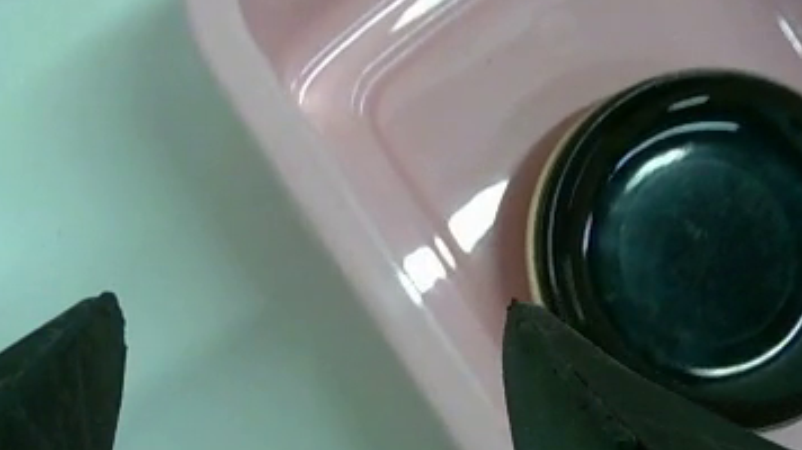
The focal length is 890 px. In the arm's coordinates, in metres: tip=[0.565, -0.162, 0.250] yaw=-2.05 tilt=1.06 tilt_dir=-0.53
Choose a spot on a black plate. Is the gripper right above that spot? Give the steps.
Black plate: pixel (722, 246)
Spot straight below the gripper: (291, 355)
Offset right in the picture ≈ 0.178 m
Offset up in the picture ≈ 0.043 m
Picture right, in the arm's axes = (cos(yaw), sin(yaw)) = (cos(-2.05), sin(-2.05)) = (-0.461, -0.887)
Picture up, in the arm's axes = (-sin(yaw), cos(yaw)) = (0.887, -0.461)
Move = offset right × picture right + offset up × picture up = 0.178 × (-0.461, -0.887) + 0.043 × (0.887, -0.461) = (-0.044, -0.178) m
Goal = tip + move = (0.565, -0.162) + (-0.044, -0.178) = (0.521, -0.340) m
Distance to move = √((-0.044)² + (-0.178)²) = 0.183 m
Lined up (within 0.02 m)? 0.183 ≥ 0.02, so no
